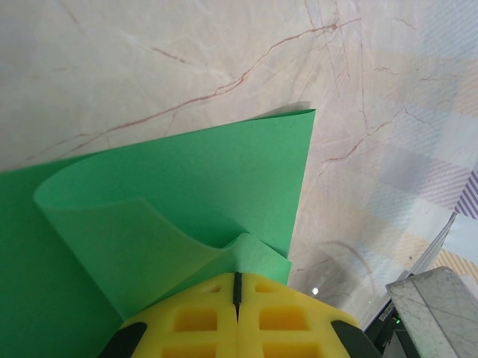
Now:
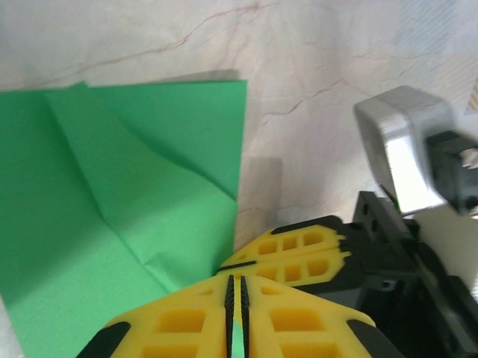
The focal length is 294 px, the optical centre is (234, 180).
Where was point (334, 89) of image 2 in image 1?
[395, 120]
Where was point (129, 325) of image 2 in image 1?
on the gripper
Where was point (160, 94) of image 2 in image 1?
[203, 160]
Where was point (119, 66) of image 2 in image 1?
[145, 127]
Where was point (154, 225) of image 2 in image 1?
hidden
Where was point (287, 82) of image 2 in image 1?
[352, 119]
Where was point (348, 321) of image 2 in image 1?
on the gripper
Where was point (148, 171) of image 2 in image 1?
[177, 263]
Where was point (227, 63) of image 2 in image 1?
[291, 105]
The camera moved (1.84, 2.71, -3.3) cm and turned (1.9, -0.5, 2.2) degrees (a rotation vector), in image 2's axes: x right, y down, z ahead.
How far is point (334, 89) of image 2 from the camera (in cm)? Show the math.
Same point in image 1: (395, 120)
Lens distortion: small
With the camera's turn undone = (395, 120) rotated by (-1.9, 0.5, -2.2) degrees = (395, 124)
Disparity in x = 395 - 334 = 61 px
Pixels from centre = 395 - 234 = 161 px
Depth = (focal length · move right - pixels from centre · move ahead) / disparity = (294 · 1.84 - 161 · (-3.3)) / 61 = (540.96 - (-531.3)) / 61 = 1072.26 / 61 = 17.6 cm
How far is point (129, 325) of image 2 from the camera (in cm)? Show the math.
Same point in image 1: it moves with the camera, so can't triangulate
Estimated depth ≈ 6.2 cm
